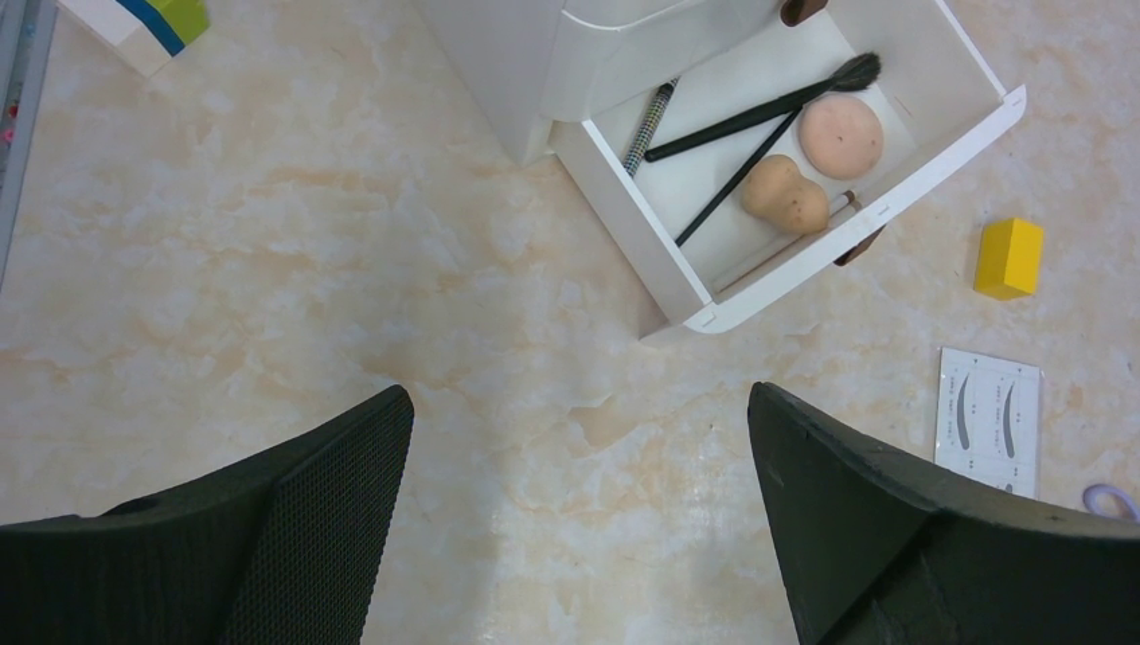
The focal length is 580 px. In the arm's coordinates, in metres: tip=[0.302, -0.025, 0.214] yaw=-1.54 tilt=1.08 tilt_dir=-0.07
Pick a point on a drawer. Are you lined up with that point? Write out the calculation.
Drawer: at (940, 100)
Spot straight below the gripper: (516, 421)
Offset right in the picture ≈ 0.267 m
Offset up in the picture ≈ 0.208 m
Picture right, in the arm's axes = (cos(yaw), sin(yaw)) = (cos(-1.54), sin(-1.54)) = (0.031, -1.000)
Picture up, in the arm's axes = (-sin(yaw), cos(yaw)) = (1.000, 0.031)
Move = offset right × picture right + offset up × picture up = 0.267 × (0.031, -1.000) + 0.208 × (1.000, 0.031) = (0.216, -0.261) m
Goal = tip + move = (0.302, -0.025) + (0.216, -0.261) = (0.518, -0.286) m
Distance to move = √(0.216² + (-0.261)²) = 0.339 m
Lined up (within 0.02 m)? 0.339 ≥ 0.02, so no
